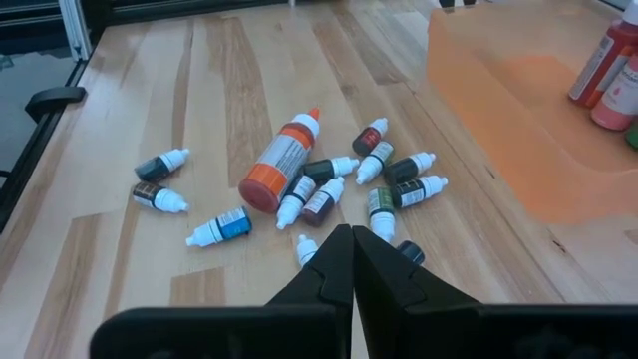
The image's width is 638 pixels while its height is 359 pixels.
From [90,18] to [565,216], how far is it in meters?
0.652

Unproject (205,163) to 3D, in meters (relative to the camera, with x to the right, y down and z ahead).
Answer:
(-0.108, -0.017, 0.306)

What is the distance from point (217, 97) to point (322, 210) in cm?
21.5

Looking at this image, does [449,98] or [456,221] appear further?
[449,98]

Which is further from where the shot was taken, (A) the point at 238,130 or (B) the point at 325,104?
(B) the point at 325,104

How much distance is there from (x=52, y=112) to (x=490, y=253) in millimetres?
476

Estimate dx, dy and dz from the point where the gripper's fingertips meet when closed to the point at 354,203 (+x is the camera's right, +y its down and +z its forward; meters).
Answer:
(0.018, 0.000, 0.159)

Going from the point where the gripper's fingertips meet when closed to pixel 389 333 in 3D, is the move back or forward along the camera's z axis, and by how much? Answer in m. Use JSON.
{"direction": "back", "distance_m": 0.043}

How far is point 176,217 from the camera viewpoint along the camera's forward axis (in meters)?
0.265

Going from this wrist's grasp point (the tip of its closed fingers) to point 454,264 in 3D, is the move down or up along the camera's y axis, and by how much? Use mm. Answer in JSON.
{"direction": "down", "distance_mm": 41}

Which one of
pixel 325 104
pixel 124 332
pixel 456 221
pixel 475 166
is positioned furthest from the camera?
pixel 325 104

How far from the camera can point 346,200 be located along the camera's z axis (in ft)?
0.885

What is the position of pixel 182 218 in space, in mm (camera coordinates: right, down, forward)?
(-112, 31, 265)

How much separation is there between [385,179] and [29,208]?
31.0 centimetres

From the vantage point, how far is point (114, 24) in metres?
0.530

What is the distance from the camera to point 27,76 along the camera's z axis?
431mm

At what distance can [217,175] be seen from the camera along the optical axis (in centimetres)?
29.6

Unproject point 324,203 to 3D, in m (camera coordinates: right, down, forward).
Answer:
(0.004, 0.018, 0.249)

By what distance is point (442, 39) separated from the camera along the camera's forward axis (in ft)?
1.087

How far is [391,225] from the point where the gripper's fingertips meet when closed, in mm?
134

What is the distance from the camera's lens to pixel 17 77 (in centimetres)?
43.1

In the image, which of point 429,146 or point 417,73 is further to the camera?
point 417,73

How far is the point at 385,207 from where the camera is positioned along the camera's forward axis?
9.51 inches

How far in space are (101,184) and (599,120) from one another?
47.0 centimetres

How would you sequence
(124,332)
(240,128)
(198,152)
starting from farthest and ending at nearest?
(240,128) > (198,152) > (124,332)

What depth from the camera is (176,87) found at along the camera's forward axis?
396 millimetres

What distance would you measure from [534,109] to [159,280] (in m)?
0.386
